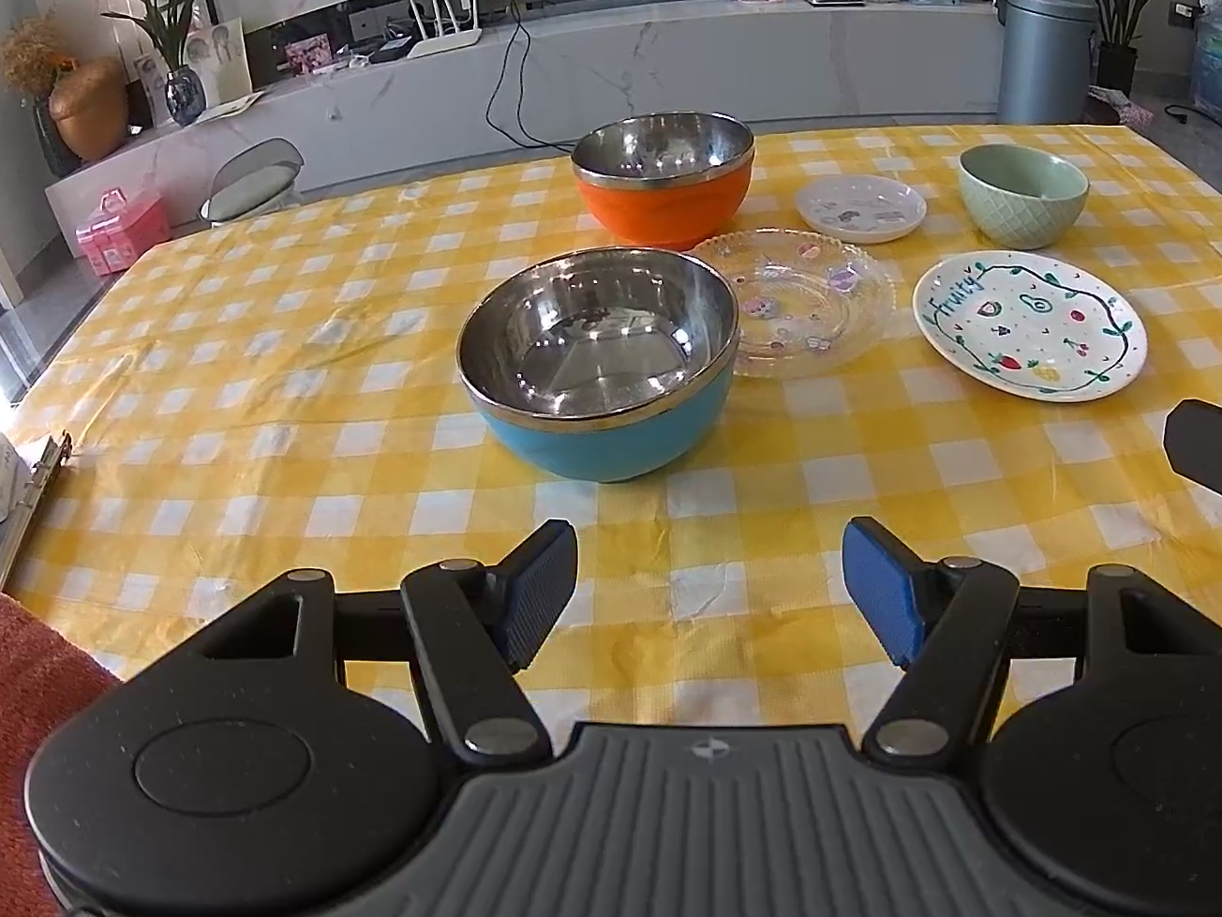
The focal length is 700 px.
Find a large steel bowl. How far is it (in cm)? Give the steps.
Position in the image: (593, 364)
Edge pixels: (457, 364), (732, 364)
Size in the image = 732 - 457 = 275 px
Real size ≈ 12.0 cm
Depth = focal length × real size / size in the image = 700 × 12.0 / 275 = 30.5 cm
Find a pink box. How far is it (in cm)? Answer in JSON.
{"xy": [125, 229], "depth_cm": 148.0}
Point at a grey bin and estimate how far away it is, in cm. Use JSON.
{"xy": [1046, 25], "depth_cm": 142.3}
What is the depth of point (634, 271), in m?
0.347
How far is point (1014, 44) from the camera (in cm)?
153.0
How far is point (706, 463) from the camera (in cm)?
33.0
